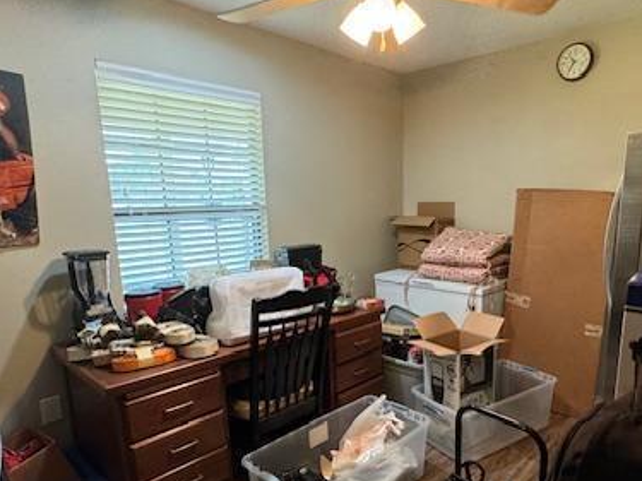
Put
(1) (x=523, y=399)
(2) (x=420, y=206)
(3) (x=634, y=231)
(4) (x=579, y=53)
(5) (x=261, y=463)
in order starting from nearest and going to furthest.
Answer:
(3) (x=634, y=231) → (5) (x=261, y=463) → (1) (x=523, y=399) → (4) (x=579, y=53) → (2) (x=420, y=206)

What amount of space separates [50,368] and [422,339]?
1.85m

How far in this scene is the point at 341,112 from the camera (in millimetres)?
3381

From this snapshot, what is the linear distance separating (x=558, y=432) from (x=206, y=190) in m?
2.59

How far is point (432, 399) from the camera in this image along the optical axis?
7.67 feet

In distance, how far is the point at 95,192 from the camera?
2.33 m

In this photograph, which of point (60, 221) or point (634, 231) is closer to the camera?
point (634, 231)

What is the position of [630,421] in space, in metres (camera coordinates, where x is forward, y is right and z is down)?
(0.49, 0.41, 0.24)

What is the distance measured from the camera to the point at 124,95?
245cm

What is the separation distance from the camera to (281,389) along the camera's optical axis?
6.64ft

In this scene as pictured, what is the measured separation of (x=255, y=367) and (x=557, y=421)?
1985 mm

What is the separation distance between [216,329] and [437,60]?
8.65ft

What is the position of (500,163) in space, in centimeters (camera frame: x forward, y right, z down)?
(319, 139, -57)

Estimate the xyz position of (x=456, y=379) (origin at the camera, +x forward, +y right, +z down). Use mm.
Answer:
(2211, 753, 765)

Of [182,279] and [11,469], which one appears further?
[182,279]

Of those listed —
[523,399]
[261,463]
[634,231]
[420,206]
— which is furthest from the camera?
[420,206]

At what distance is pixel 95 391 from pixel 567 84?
10.4 feet

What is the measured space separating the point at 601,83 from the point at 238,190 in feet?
7.89

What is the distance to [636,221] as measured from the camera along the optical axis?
1.62 meters

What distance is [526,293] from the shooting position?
279 centimetres

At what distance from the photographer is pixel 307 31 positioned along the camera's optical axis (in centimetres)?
293

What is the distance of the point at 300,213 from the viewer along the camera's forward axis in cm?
315
